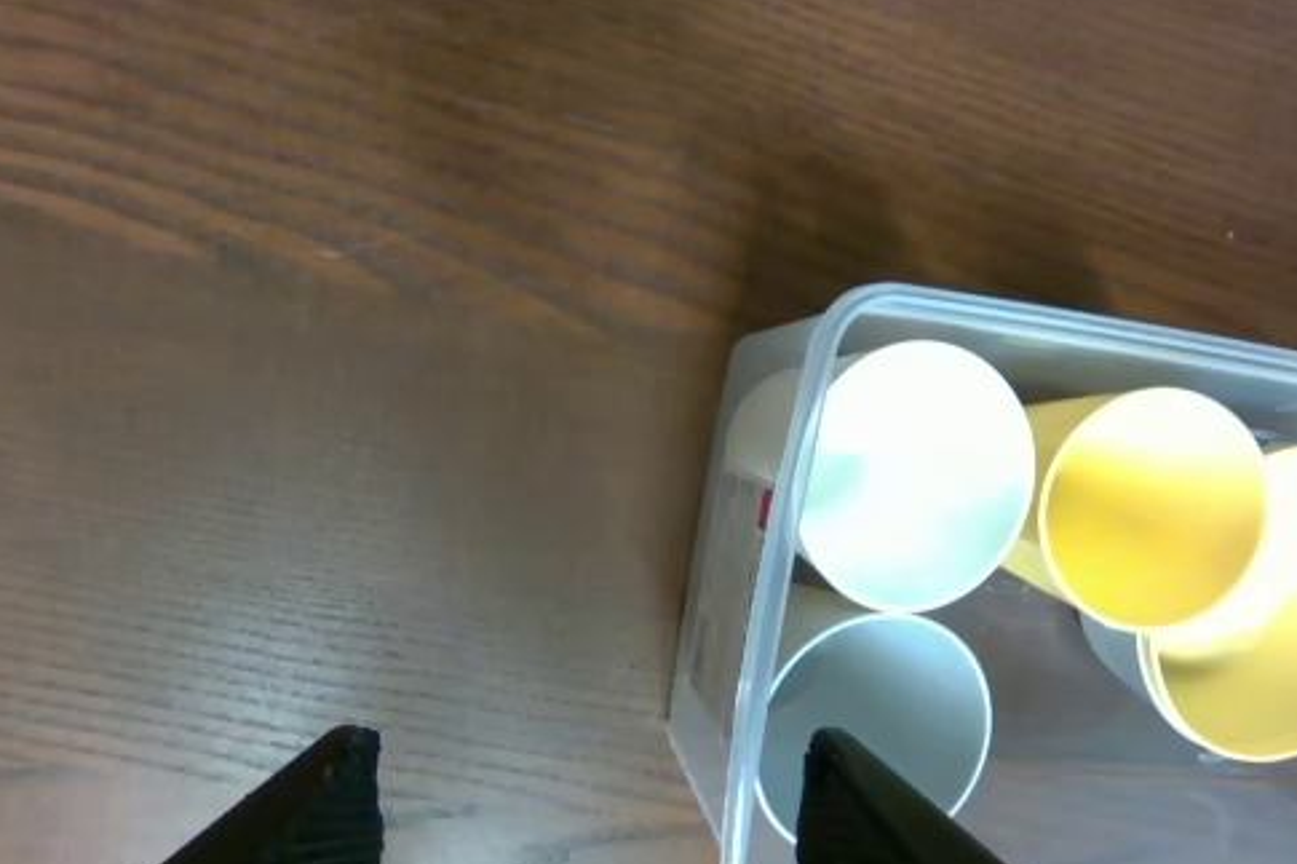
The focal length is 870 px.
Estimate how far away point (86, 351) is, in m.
0.284
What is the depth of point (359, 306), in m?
0.299
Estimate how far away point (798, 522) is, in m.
0.233
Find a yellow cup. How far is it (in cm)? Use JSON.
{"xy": [1143, 533], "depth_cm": 28.6}
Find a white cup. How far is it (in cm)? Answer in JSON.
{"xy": [881, 678], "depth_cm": 29.7}
